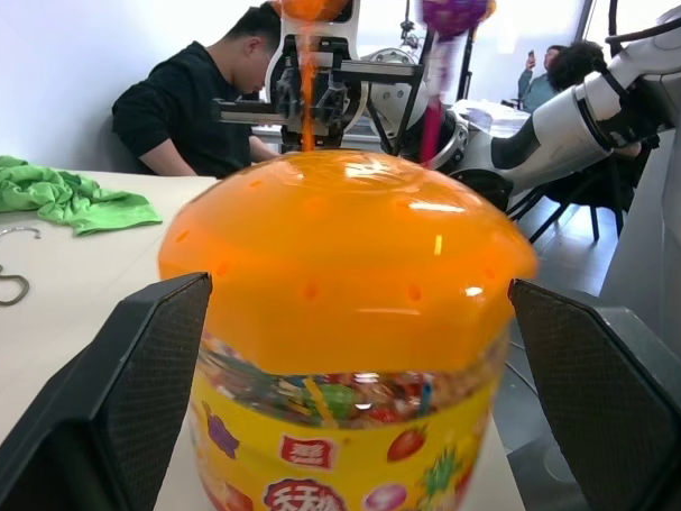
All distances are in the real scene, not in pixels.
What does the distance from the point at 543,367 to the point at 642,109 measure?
0.331 m

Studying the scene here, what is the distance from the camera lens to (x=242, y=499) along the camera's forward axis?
0.159 metres

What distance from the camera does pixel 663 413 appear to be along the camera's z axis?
0.059 m

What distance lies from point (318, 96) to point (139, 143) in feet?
2.990

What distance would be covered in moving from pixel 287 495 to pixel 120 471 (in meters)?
0.106

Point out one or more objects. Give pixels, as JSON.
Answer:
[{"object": "table", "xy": [98, 261]}]

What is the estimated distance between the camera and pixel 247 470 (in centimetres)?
15.2

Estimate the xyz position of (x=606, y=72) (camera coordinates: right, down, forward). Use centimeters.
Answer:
(20.4, -14.0, 34.1)

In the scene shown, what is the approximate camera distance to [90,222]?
25.21 inches

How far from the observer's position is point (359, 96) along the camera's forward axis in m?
0.280

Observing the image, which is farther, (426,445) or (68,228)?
(68,228)

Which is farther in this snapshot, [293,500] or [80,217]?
[80,217]

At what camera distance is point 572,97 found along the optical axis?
0.361m

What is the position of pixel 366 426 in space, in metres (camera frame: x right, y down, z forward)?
(0.008, 0.053, 0.137)

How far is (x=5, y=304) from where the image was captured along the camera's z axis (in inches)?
17.34

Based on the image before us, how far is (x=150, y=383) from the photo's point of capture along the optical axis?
0.067 metres

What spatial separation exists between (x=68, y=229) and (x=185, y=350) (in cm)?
66.7

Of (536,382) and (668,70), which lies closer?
(536,382)
